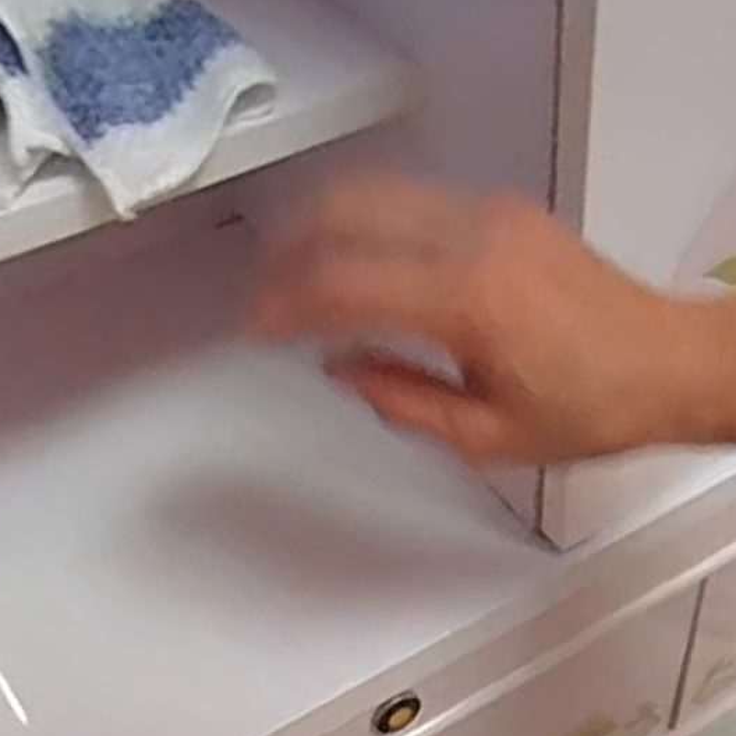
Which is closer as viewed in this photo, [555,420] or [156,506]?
[555,420]

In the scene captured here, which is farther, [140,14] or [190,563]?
[190,563]

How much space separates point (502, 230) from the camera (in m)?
0.302

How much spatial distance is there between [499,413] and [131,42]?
8.05 inches

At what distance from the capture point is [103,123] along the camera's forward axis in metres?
0.370

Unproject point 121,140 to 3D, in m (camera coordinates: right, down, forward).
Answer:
(-0.080, -0.073, 0.369)

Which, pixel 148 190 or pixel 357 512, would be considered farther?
pixel 357 512

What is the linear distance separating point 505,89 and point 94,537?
0.929 feet

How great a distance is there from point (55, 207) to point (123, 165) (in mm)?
31

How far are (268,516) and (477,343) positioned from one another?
0.263m

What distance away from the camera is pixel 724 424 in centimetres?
30.4

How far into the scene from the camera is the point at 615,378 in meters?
0.299

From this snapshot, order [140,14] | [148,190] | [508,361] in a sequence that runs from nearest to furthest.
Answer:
[508,361], [148,190], [140,14]

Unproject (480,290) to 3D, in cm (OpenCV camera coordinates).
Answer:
(3.0, -2.0, 29.0)

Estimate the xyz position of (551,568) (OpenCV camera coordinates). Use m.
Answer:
(0.085, 0.093, 0.498)

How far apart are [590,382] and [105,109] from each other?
186mm

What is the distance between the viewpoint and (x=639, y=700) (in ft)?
2.272

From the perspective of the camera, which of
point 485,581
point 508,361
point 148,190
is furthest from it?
point 485,581

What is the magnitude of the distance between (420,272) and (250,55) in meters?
0.149

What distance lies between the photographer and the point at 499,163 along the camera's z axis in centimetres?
50.9

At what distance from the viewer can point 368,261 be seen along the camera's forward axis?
0.299m

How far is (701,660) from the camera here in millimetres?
865

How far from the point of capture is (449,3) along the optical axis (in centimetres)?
47.9
